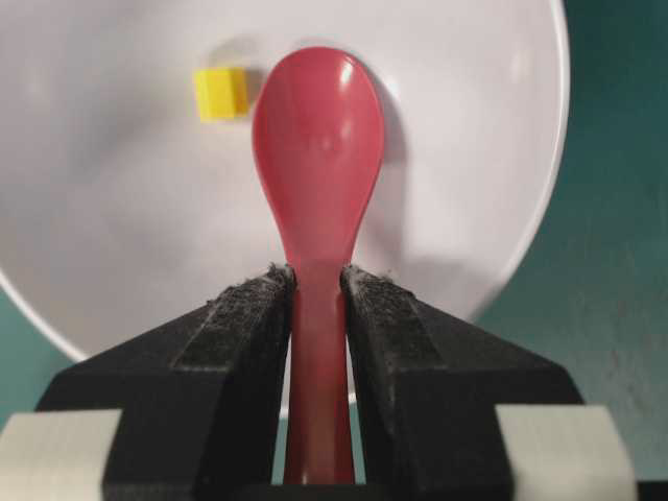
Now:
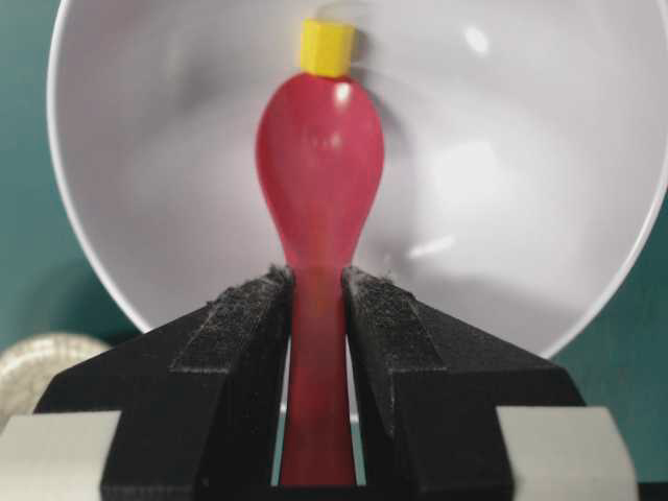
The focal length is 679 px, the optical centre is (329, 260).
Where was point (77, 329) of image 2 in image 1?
hidden
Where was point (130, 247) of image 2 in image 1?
[71, 292]
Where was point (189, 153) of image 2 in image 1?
[123, 191]
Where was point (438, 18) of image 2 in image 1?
out of view
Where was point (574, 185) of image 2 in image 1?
[495, 100]
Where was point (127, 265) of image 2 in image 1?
[69, 309]
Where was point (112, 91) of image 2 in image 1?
[16, 150]
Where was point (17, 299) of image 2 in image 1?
[34, 378]
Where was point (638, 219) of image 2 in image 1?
[553, 109]
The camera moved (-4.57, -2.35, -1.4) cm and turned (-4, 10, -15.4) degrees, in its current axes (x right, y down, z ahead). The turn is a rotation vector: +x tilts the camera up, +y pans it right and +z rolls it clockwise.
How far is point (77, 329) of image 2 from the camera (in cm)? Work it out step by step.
In image 1: hidden, so can't triangulate
Estimated depth ≈ 25.0 cm
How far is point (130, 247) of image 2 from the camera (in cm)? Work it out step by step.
In image 1: (71, 292)
Lens distortion: small
Without the rotation = (71, 292) rotated by (4, -10, 15.4) degrees = (-68, 153)
Disparity in x = -68 − 130 = -198 px
Pixels from centre = -68 − 329 = -397 px
Depth = (focal length × move right − pixels from centre × move ahead) / disparity = (679 × (-4.57) − (-397) × (-1.4)) / (-198) = (-3103.03 − 555.8) / (-198) = -3658.83 / (-198) = 18.5 cm
